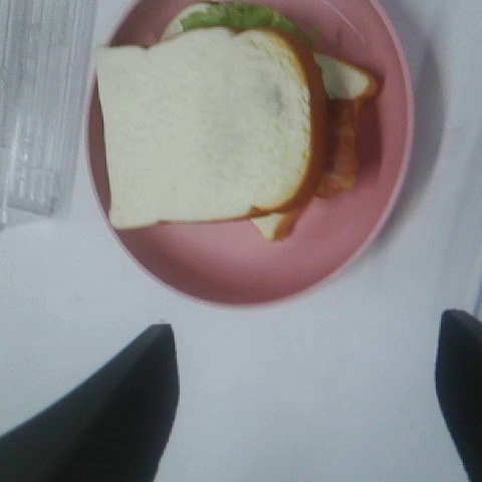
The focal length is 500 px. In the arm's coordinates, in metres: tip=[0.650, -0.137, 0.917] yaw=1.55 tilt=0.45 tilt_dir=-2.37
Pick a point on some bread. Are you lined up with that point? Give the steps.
Bread: pixel (215, 110)
Spot straight below the gripper: (390, 262)
Offset right in the picture ~ -0.082 m
Offset up in the picture ~ 0.080 m
Picture right, in the arm's axes = (cos(yaw), sin(yaw)) = (cos(1.55), sin(1.55)) = (0.021, 1.000)
Picture up, in the arm's axes = (-sin(yaw), cos(yaw)) = (-1.000, 0.021)
Move = offset right * picture right + offset up * picture up = -0.082 * (0.021, 1.000) + 0.080 * (-1.000, 0.021) = (-0.082, -0.080) m
Target = tip + move = (0.650, -0.137) + (-0.082, -0.080) = (0.568, -0.217) m
Distance to move = sqrt((-0.082)**2 + (-0.080)**2) = 0.115 m
Lined up (within 0.02 m)? 0.115 >= 0.02, so no
